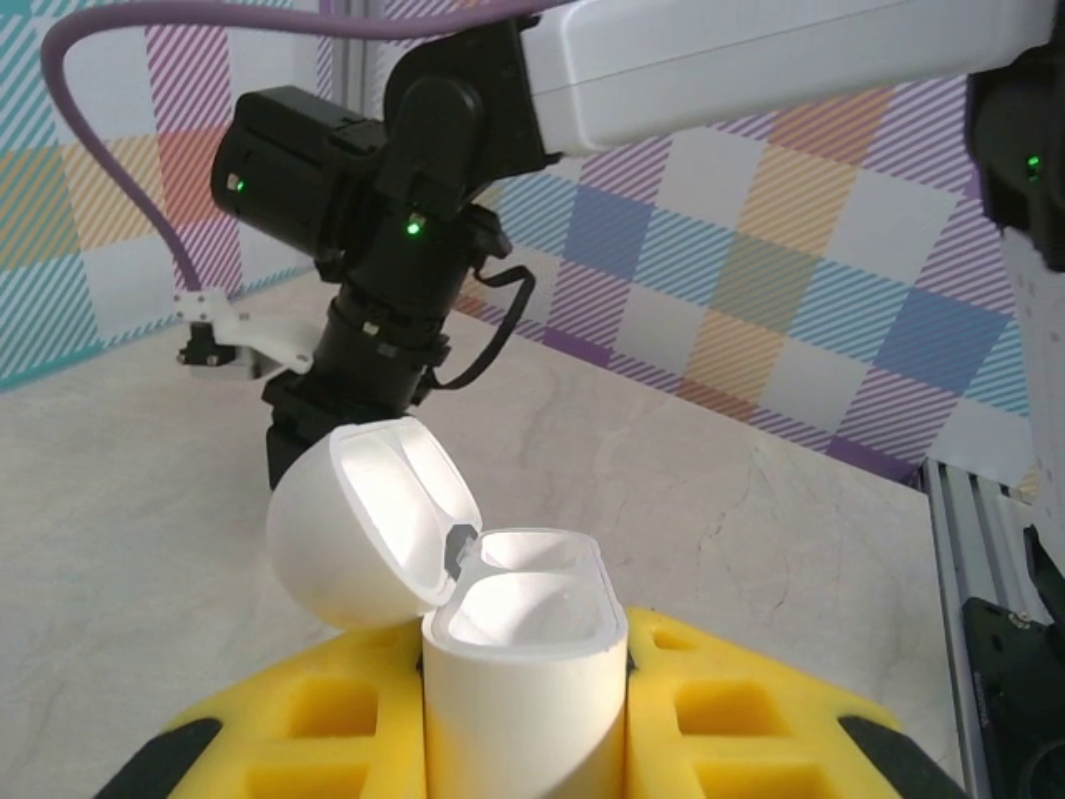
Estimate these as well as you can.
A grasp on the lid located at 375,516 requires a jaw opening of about 2.1 cm.
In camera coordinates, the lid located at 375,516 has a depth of 7.0 cm.
